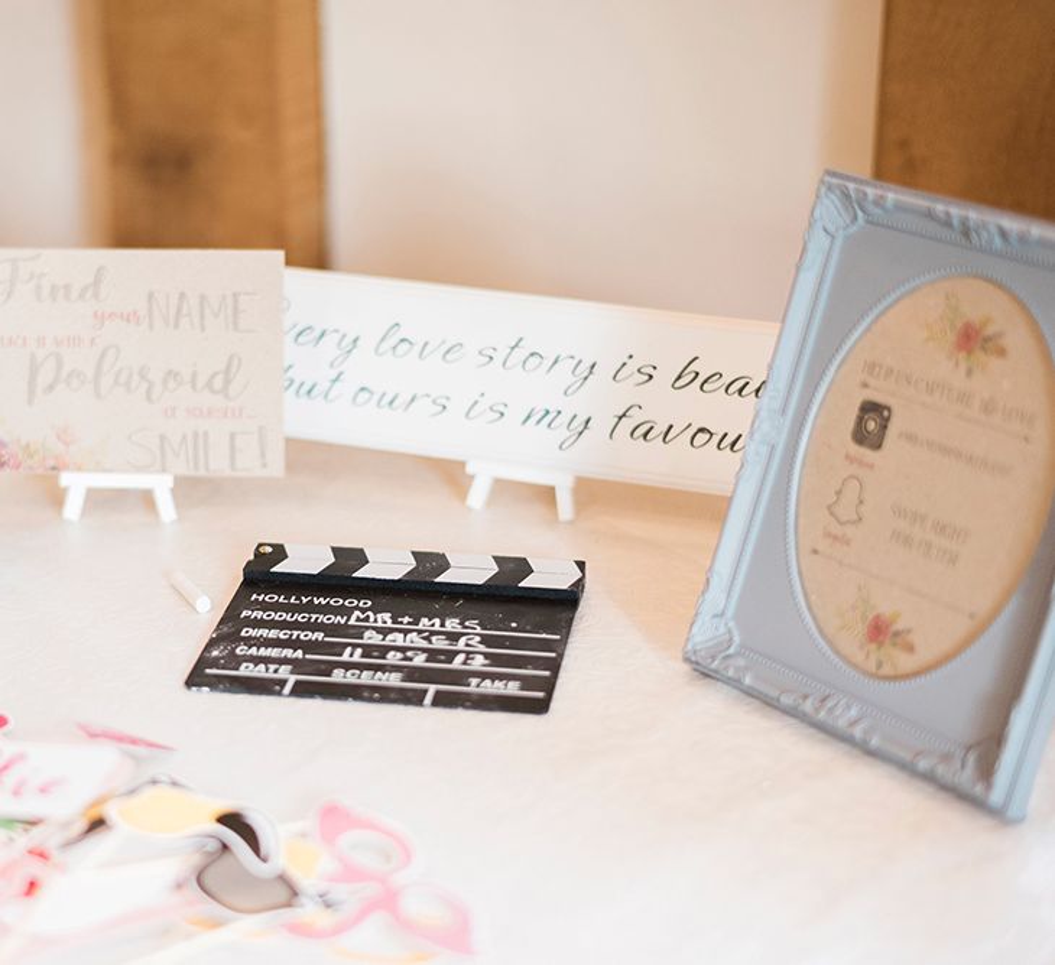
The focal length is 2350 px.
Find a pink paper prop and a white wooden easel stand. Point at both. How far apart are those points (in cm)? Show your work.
Pink paper prop: at (373, 879), depth ≈ 120.1 cm
White wooden easel stand: at (117, 483), depth ≈ 153.6 cm
Offset in the image plane ≈ 27.7 cm
Depth offset = 153.6 − 120.1 = 33.5 cm
Distance = √(offset in the image plane² + depth offset²) = √(27.7² + 33.5²) = 43.5 cm
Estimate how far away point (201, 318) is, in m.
1.504
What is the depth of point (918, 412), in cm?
128.3
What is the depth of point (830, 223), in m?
1.324
